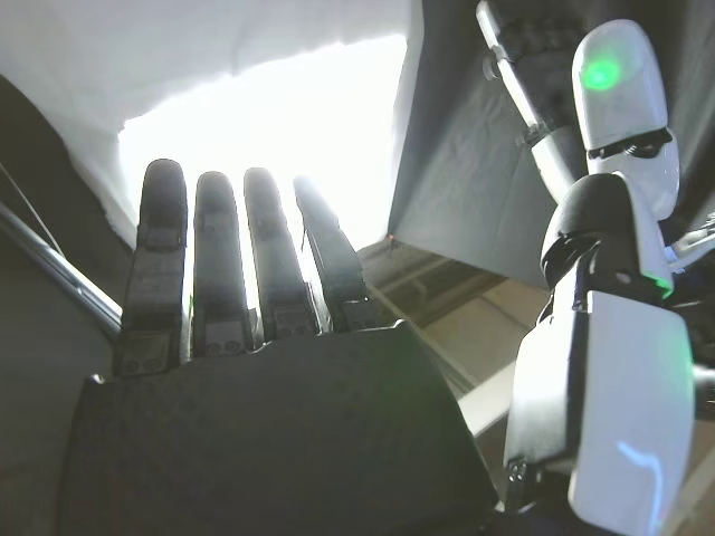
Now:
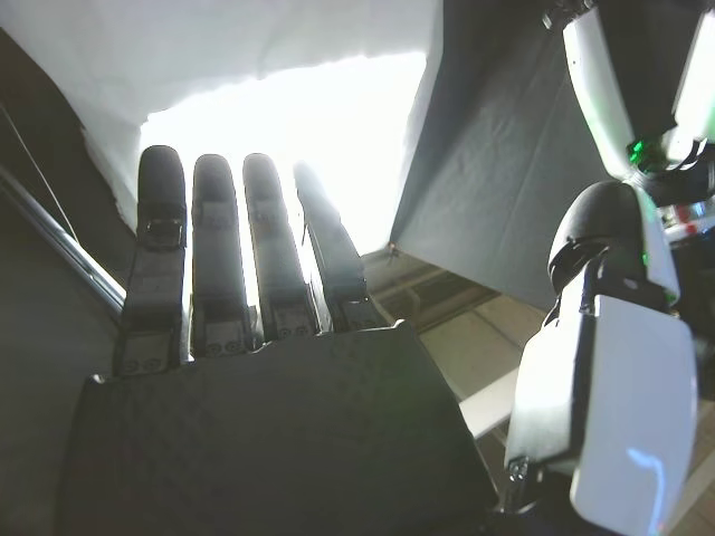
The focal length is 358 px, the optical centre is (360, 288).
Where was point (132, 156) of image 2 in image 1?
[114, 166]
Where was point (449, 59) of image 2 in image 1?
[432, 40]
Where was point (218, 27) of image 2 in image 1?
[186, 25]
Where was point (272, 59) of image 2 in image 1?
[245, 54]
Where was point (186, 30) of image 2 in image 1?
[153, 32]
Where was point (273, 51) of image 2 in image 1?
[245, 46]
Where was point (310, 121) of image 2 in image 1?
[292, 115]
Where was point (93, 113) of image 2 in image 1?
[69, 125]
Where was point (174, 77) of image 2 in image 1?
[147, 81]
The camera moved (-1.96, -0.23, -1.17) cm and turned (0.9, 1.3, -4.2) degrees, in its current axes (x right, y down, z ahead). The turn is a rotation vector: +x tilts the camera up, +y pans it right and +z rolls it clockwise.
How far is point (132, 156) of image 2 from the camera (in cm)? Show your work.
Same point in image 1: (114, 166)
Lens distortion: too large to triangulate
Estimated depth ≈ 48.4 cm
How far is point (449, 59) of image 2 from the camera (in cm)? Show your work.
Same point in image 1: (432, 40)
Lens distortion: too large to triangulate
Estimated depth ≈ 69.4 cm
